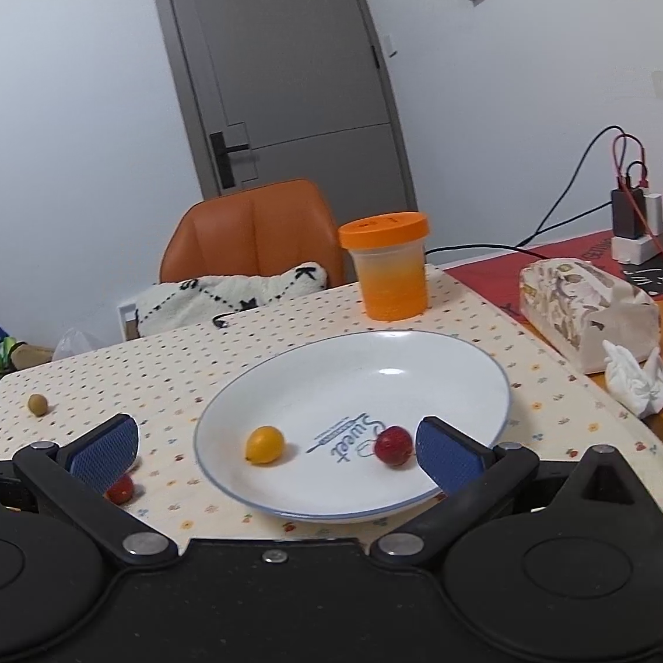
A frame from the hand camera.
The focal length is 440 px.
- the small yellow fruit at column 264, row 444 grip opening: 2.7 cm
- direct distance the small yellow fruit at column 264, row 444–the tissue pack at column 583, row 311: 25.0 cm
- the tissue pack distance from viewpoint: 26.2 cm
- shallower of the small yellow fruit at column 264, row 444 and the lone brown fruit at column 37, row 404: the small yellow fruit
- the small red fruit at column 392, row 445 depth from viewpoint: 24.0 cm
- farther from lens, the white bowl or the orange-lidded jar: the orange-lidded jar
